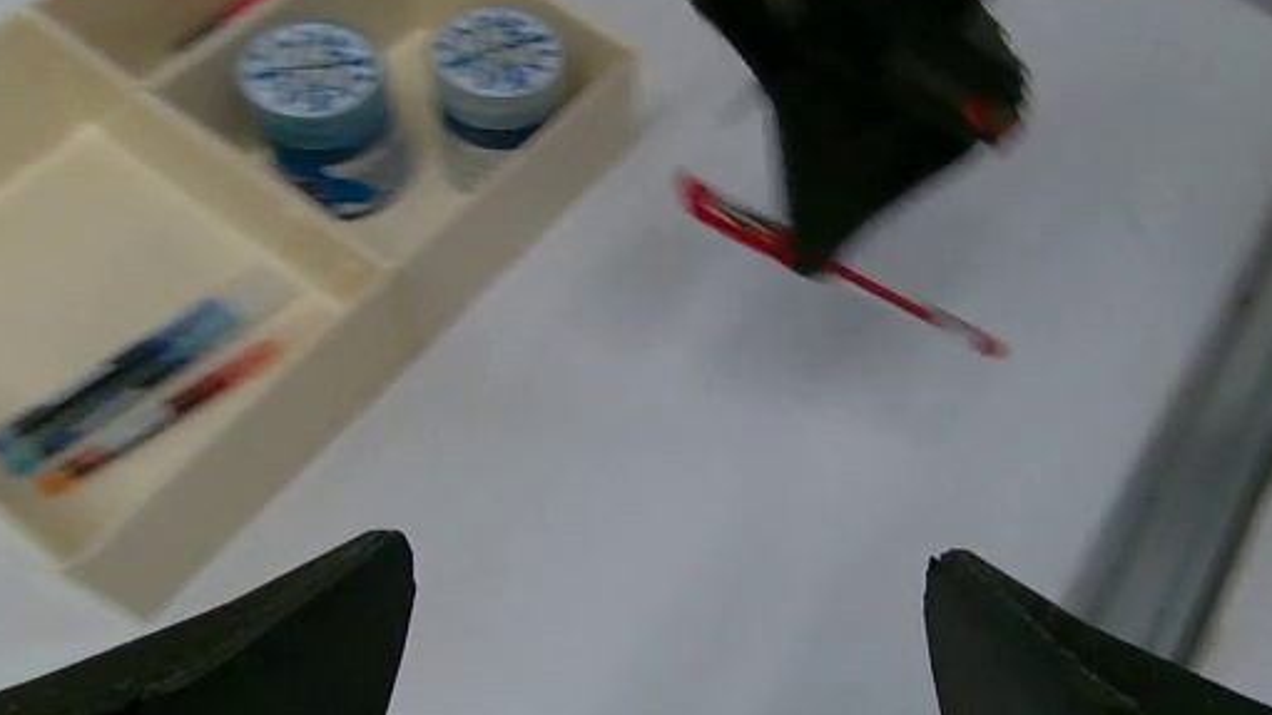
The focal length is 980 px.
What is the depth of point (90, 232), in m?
0.471
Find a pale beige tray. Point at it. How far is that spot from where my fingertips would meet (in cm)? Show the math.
Where the fingertips would meet: pixel (661, 562), depth ≈ 14.9 cm
Pale beige tray: pixel (95, 183), depth ≈ 48.2 cm
Ahead = object depth − fingertip depth = 48.2 − 14.9 = 33.3 cm
Right of the fingertips ≈ -29.6 cm
Down from the fingertips ≈ -15.1 cm
Total distance = √(ahead² + right² + down²) = √(33.3² + (-29.6)² + (-15.1)²) = 47.0 cm
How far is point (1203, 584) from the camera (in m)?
0.472
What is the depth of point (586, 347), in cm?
48.3
